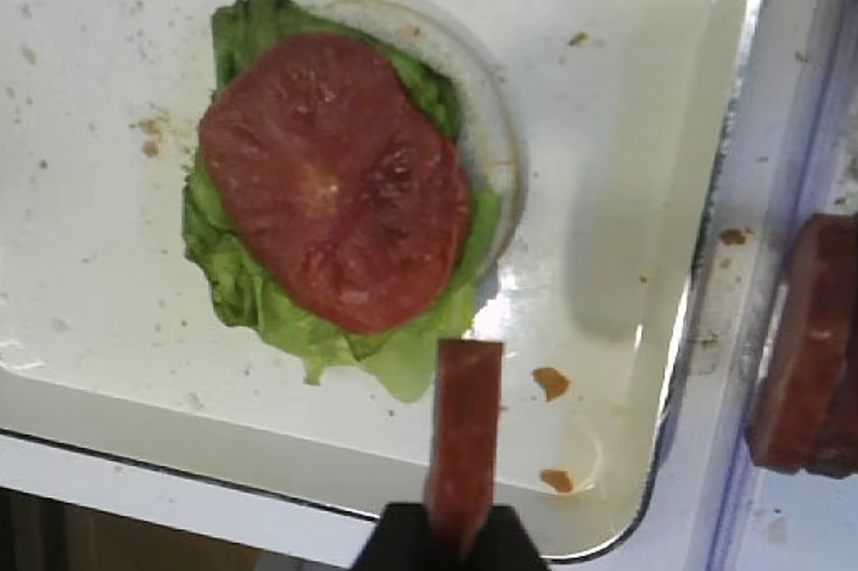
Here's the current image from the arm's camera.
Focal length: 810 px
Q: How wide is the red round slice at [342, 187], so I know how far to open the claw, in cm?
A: 7.9 cm
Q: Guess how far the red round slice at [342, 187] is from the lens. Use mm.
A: 218 mm
